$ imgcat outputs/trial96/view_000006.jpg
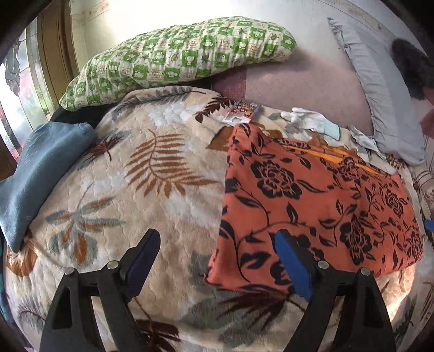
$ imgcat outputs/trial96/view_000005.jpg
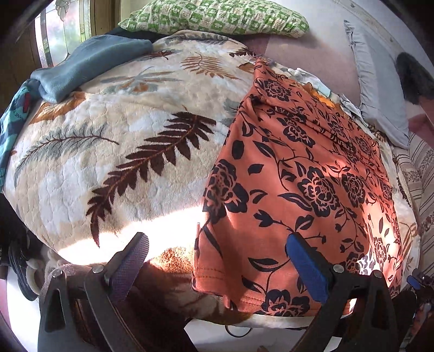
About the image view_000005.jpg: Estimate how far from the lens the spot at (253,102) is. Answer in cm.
26.6
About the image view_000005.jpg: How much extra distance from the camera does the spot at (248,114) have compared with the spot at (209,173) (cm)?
4.8
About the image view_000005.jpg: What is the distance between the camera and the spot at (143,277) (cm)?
12.8
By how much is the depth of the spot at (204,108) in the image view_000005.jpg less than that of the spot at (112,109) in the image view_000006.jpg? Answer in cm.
9.9
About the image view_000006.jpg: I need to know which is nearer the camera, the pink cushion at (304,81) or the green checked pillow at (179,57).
green checked pillow
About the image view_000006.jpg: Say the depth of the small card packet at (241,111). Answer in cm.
35.5
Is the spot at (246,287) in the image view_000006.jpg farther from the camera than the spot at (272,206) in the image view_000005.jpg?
no
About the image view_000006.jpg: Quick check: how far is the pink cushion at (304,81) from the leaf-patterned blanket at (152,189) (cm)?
46.7
